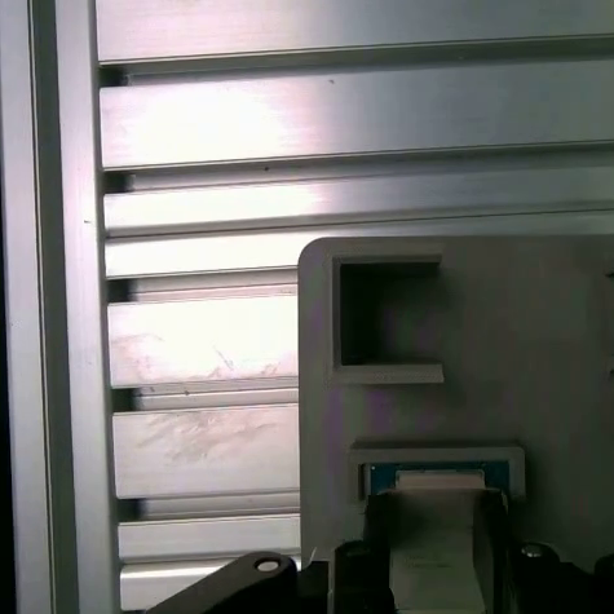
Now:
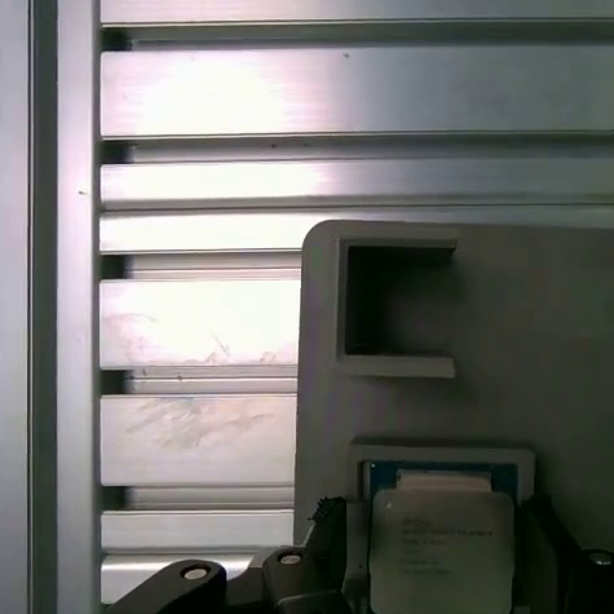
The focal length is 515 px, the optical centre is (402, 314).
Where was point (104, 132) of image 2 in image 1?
[105, 163]
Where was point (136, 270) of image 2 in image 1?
[140, 293]
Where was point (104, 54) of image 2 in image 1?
[102, 90]
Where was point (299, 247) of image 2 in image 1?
[295, 264]
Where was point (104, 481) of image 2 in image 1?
[119, 495]
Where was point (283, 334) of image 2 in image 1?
[283, 346]
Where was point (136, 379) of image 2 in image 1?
[145, 396]
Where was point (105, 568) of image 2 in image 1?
[123, 577]
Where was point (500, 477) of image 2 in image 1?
[494, 473]
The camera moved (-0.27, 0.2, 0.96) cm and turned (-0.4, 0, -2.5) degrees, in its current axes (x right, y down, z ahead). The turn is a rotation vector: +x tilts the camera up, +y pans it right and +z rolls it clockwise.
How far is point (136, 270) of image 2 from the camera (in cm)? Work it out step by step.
Same point in image 1: (140, 293)
Lens distortion: small
Corrected for the turn = (140, 293) rotated by (0.4, 0, 2.5) degrees = (141, 278)
Shift in y = 278 - 270 = 8 px, too small to triangulate
Depth ≈ 17.8 cm
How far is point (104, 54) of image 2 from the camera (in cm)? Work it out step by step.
Same point in image 1: (102, 90)
Lens distortion: small
Corrected for the turn = (102, 90) rotated by (0.4, 0, 2.5) degrees = (111, 73)
Shift in y = 73 - 54 = 19 px
Pixels from centre = 73 - 314 = -241 px
Depth = (focal length * move down - pixels from centre * move ahead) / shift = (515 * 0.2 - (-241) * 0.96) / 19 = (103 - (-231.36)) / 19 = 334.36 / 19 = 17.6 cm
